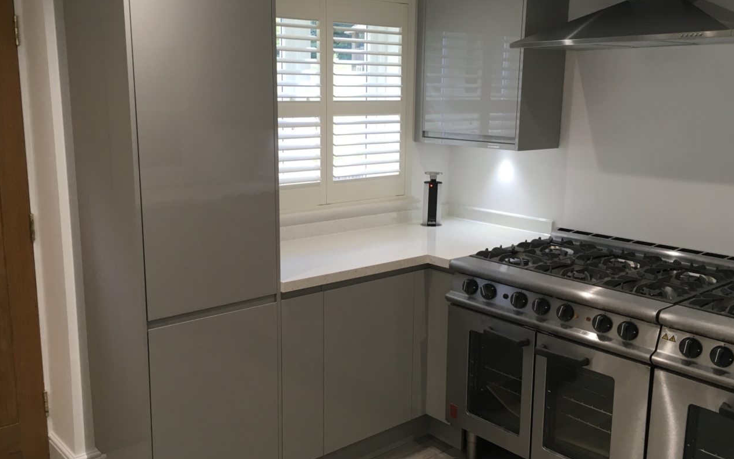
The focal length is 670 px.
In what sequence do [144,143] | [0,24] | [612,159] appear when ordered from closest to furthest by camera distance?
[144,143], [0,24], [612,159]

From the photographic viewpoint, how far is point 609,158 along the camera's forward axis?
3253 millimetres

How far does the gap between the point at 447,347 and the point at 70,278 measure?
1.70 metres

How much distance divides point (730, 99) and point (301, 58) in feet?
6.27

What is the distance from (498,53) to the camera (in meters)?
3.26

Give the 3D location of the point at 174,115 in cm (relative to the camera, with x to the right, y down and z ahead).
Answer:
(-66, -39, 228)

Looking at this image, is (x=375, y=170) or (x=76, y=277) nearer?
(x=76, y=277)

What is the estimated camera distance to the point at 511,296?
2.79m

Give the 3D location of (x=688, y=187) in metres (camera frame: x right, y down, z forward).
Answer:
(1.43, -0.19, 2.99)

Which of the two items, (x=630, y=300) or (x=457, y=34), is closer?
(x=630, y=300)

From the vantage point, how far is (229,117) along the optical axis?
2412 millimetres

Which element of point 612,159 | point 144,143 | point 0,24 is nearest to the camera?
point 144,143

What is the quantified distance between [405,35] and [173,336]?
2119 mm

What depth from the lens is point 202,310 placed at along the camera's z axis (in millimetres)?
2462

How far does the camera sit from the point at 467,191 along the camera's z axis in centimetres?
393

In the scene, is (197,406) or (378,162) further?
(378,162)

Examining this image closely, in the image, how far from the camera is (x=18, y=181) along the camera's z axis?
287 centimetres

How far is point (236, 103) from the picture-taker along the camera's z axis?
2.43 metres

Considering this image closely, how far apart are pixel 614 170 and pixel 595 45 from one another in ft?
2.37

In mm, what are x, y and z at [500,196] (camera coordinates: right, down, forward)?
(749, -187, 3746)

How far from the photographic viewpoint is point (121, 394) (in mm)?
2545

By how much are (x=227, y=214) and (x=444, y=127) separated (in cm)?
154

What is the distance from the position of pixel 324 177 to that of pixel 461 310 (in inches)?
39.7
